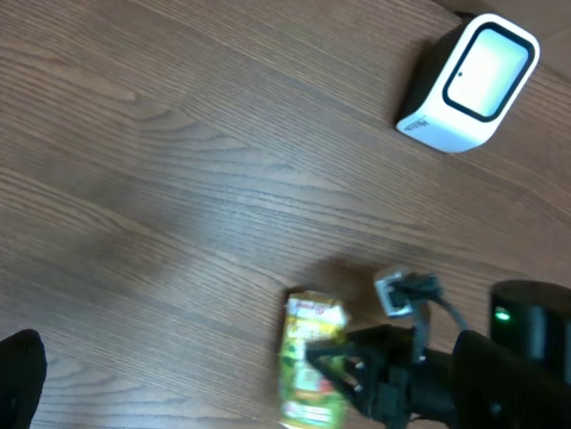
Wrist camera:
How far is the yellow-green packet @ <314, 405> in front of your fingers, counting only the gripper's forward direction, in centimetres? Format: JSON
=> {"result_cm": 18.2}
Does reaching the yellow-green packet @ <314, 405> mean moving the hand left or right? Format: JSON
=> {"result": "right"}
